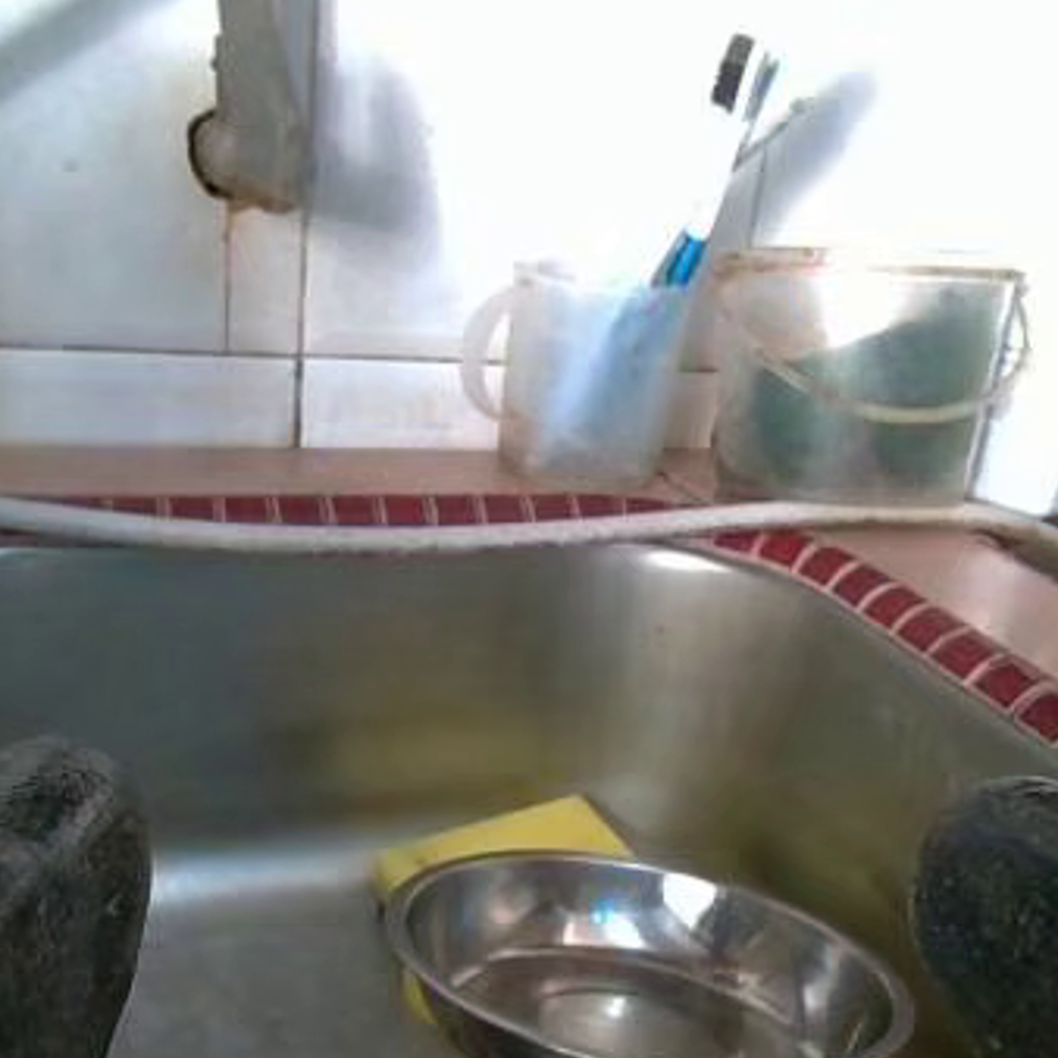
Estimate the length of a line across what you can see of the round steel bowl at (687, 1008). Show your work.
Actual size ~ 13.3 cm
Endpoints: (392, 943), (893, 1054)
Size in pixels = sqrt((893 - 392)**2 + (1054 - 943)**2) = 513 px
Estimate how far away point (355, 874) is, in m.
0.496
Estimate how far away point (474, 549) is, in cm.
45.4
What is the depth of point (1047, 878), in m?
0.086
